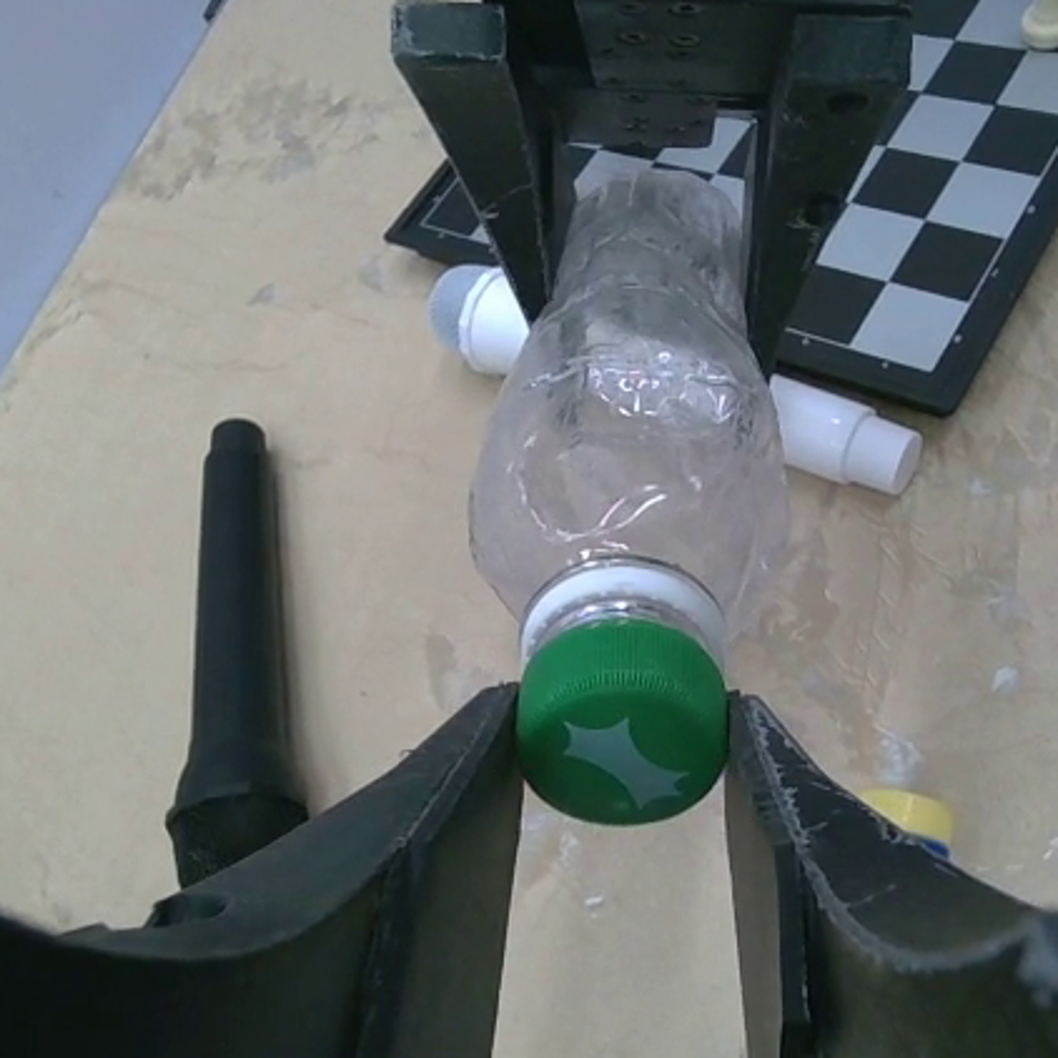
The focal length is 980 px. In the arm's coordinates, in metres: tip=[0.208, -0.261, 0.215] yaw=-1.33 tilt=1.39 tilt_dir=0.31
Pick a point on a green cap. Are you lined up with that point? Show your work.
Green cap: at (623, 698)
Where the gripper would land if lowered straight down: (621, 718)
Error right in the picture ≈ 0.006 m
Error up in the picture ≈ -0.005 m (measured in the arm's xy plane; from this camera angle, the point appears above the landing spot)
Picture right, in the arm's axes = (cos(yaw), sin(yaw)) = (cos(-1.33), sin(-1.33)) = (0.238, -0.971)
Picture up, in the arm's axes = (-sin(yaw), cos(yaw)) = (0.971, 0.238)
Move = error right × picture right + error up × picture up = 0.006 × (0.238, -0.971) + (-0.005) × (0.971, 0.238) = (-0.003, -0.007) m
Target = tip + move = (0.208, -0.261) + (-0.003, -0.007) = (0.205, -0.268) m
Distance to move = √((-0.003)² + (-0.007)²) = 0.008 m
Lined up (within 0.02 m)? 0.008 < 0.02, so yes
